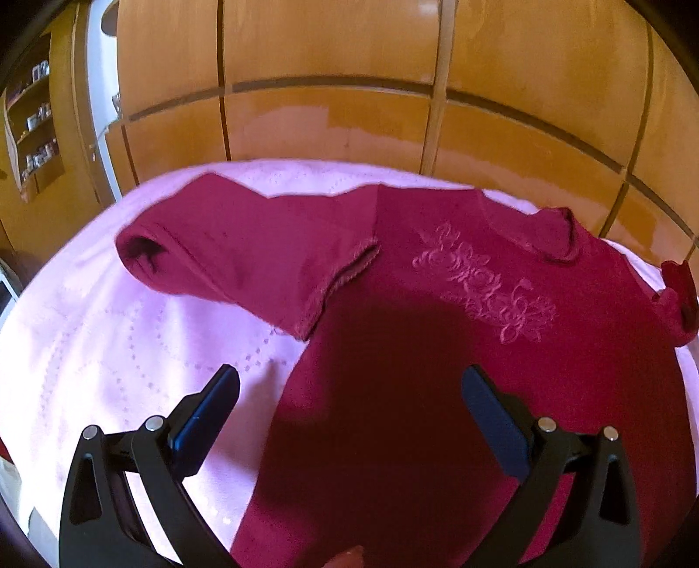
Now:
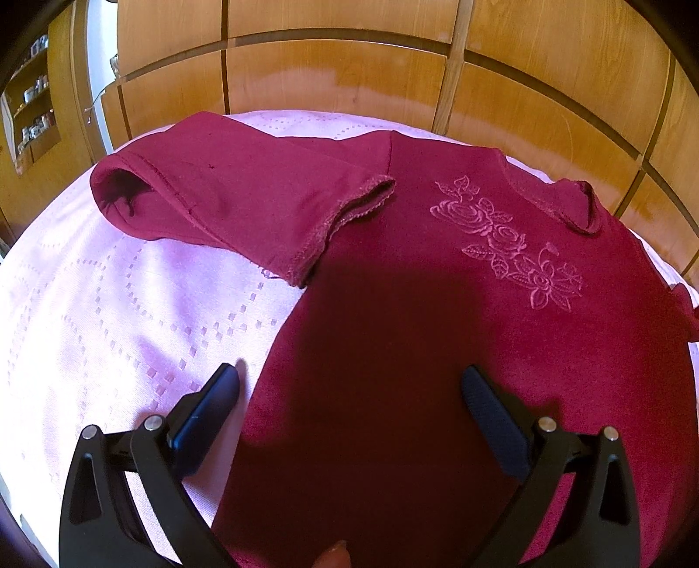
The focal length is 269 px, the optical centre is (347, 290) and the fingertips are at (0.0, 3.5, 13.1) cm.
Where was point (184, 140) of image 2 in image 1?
[197, 209]
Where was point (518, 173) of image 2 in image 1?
[498, 210]
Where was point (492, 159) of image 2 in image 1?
[473, 200]
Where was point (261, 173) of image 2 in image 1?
[266, 241]
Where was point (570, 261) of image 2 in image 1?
[544, 293]
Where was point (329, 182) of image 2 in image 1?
[324, 249]
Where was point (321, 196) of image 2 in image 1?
[317, 263]
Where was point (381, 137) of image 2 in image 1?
[369, 193]
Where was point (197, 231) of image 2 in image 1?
[218, 295]
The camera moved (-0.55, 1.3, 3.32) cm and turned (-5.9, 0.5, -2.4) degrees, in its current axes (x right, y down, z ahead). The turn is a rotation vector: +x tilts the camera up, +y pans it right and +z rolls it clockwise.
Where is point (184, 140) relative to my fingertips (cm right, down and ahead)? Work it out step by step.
In image 1: (197, 209)
Lens distortion: too large to triangulate
Depth ≈ 13.6 cm
Right of the camera ≈ -11.0 cm
Down from the camera ≈ -10.1 cm
Offset = (right, down, depth) - fingertips = (-11.0, -10.1, 13.6) - (0.0, 3.5, 13.1) = (-11.0, -13.6, 0.5) cm
Between the fingers? no
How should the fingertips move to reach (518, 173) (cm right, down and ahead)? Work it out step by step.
In image 1: (498, 210)
Lens distortion: too large to triangulate
Depth ≈ 22.8 cm
Right of the camera ≈ 18.6 cm
Down from the camera ≈ -12.7 cm
Offset = (right, down, depth) - fingertips = (18.6, -12.7, 22.8) - (0.0, 3.5, 13.1) = (18.6, -16.2, 9.7) cm
Between the fingers? no
